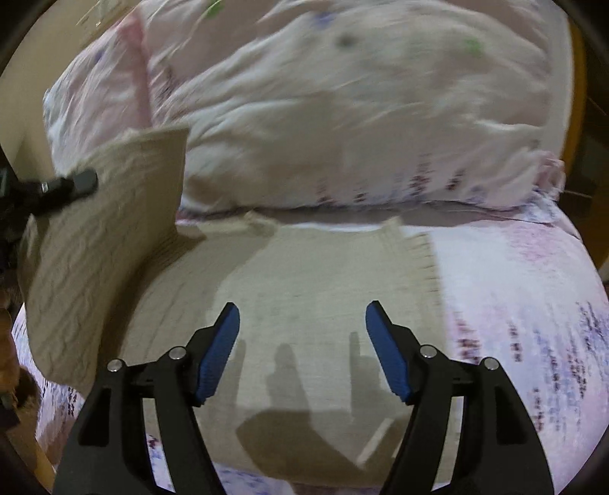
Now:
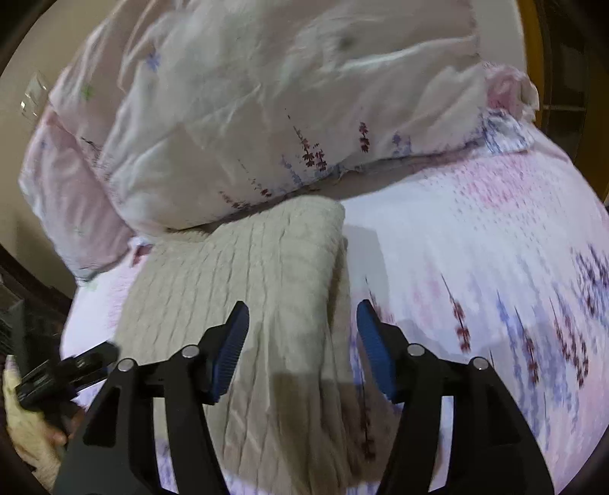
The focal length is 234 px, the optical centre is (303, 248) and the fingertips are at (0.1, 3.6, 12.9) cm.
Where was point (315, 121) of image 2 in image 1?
[439, 152]
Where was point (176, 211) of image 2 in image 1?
[257, 182]
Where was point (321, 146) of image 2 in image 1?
[433, 174]
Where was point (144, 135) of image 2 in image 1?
[275, 84]
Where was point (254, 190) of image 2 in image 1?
[352, 191]
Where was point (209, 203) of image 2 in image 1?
[300, 187]
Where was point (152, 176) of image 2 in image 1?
[253, 132]
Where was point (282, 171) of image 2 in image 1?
[389, 183]
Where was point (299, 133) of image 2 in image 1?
[423, 157]
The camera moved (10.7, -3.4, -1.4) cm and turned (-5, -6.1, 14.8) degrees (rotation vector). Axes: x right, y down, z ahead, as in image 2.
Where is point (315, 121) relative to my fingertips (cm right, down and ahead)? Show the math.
Match in image 1: (439, 152)
Lens distortion: too large to triangulate
Depth by eye ≈ 17.0 cm
Right of the camera ≈ 0.9 cm
Down from the camera ≈ -10.4 cm
Offset = (right, down, depth) - fingertips = (0.9, -10.4, 17.0) - (0.1, 3.6, 12.9) = (0.8, -14.0, 4.1) cm
Is that point where the fingertips would close? no
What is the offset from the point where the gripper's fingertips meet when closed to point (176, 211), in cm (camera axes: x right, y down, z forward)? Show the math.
Match in image 1: (257, 182)
Lens distortion: too large to triangulate
Depth by eye ≈ 24.5 cm
Right of the camera ≈ -15.2 cm
Down from the camera ≈ -4.4 cm
Offset = (right, down, depth) - fingertips = (-15.2, -4.4, 24.5) - (0.1, 3.6, 12.9) = (-15.3, -8.0, 11.6) cm
Is that point where the fingertips would close? no
